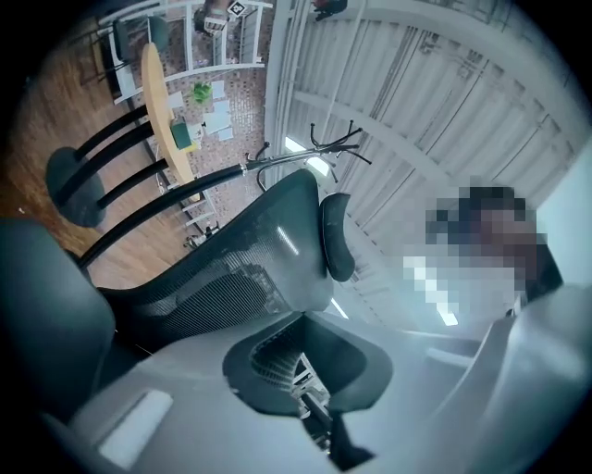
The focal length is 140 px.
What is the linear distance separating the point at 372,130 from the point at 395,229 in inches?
58.83

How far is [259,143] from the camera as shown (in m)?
2.712

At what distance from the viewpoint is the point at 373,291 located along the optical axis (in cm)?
305.2

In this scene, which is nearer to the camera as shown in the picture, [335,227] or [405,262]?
[335,227]

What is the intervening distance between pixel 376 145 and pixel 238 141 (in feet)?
8.428

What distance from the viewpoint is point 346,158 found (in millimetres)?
2103

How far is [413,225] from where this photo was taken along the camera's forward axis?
1.724 m

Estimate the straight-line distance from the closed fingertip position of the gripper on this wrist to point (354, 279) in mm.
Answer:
3359

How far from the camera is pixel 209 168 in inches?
96.48

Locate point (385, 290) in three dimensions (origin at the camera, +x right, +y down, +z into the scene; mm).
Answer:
(1883, 1101, 2716)

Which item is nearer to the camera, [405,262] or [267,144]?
[267,144]

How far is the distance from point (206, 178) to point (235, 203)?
138.43 inches

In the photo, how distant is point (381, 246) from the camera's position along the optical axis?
2.377 meters

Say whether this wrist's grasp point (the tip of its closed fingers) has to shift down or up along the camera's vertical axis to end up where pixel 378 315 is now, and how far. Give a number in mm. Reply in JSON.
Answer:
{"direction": "down", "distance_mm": 1980}

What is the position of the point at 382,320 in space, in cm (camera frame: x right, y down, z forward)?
(225.8, 220.1, 319.4)

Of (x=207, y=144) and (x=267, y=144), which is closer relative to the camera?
(x=267, y=144)

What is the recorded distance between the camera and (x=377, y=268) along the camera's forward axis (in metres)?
2.501

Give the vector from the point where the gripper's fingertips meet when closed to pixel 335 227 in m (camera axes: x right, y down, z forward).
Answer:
(0.108, -0.097, 0.340)

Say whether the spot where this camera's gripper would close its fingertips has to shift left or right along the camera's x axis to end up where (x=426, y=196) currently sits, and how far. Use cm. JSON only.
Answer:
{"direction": "right", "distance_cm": 163.2}

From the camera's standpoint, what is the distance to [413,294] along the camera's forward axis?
7.022ft

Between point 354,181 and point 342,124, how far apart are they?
38.19 inches

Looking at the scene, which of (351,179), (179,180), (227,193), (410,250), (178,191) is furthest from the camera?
(227,193)

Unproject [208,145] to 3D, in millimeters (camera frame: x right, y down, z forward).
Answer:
(-1752, -1820, 2102)

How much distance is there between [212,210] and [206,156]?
1.176 m

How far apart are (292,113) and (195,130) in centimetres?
280.7

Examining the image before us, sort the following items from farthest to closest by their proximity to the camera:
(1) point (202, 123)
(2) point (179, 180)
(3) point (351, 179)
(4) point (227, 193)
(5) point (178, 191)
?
1. (4) point (227, 193)
2. (3) point (351, 179)
3. (1) point (202, 123)
4. (2) point (179, 180)
5. (5) point (178, 191)

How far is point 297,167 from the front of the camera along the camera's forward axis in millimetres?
2814
